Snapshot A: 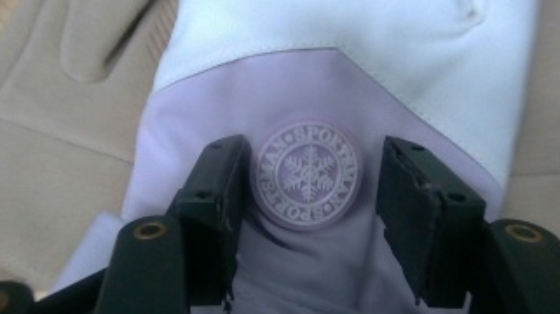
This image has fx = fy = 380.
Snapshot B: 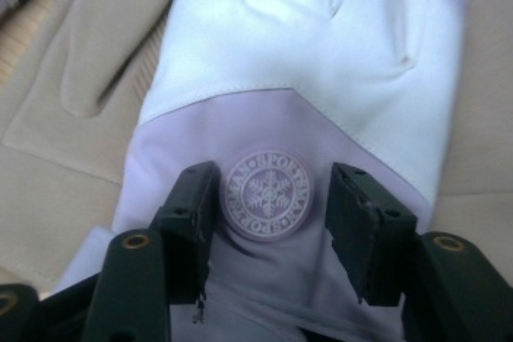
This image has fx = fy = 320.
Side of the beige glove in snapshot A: left.
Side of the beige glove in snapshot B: left.
